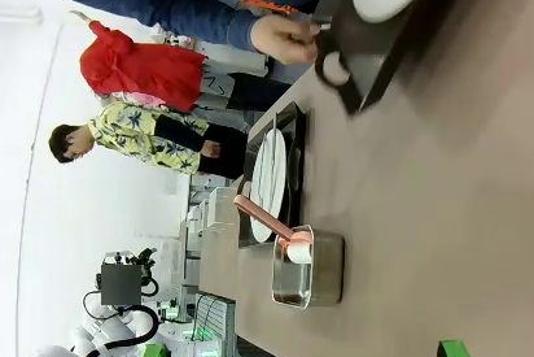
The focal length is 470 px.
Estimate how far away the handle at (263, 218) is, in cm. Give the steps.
Actual size ≈ 10.8 cm
Edge pixels: (234, 197), (290, 237)
Apparent size = √((290 − 234)² + (237 − 197)²) = 69 px
Depth = focal length × actual size ÷ apparent size = 470 × 10.8 ÷ 69 = 73.6 cm
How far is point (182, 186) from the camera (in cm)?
496.7
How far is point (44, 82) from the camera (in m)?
4.293
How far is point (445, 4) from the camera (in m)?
0.514
